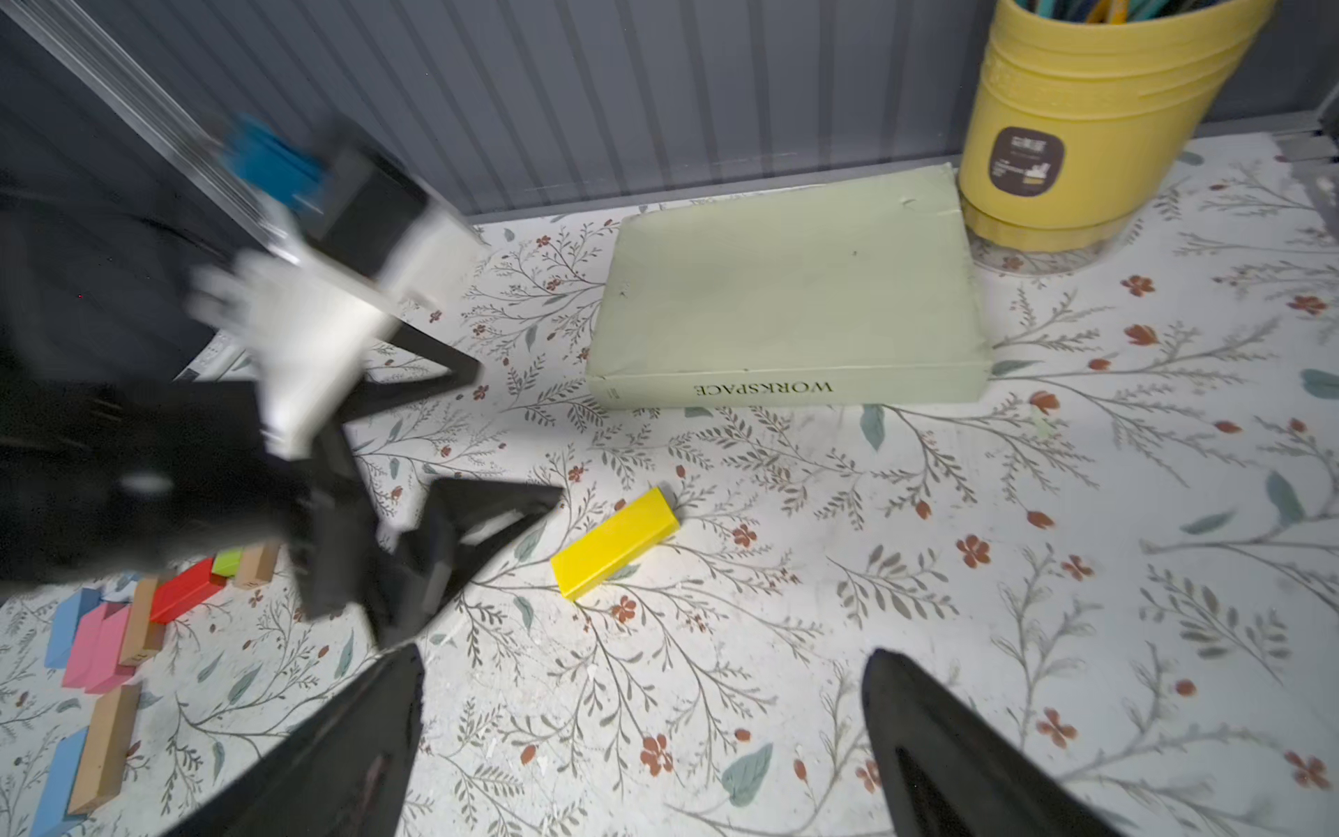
Based on the photo, the length of the pale green book is estimated at 271 mm.
The distance from the camera to the red block is 411 mm.
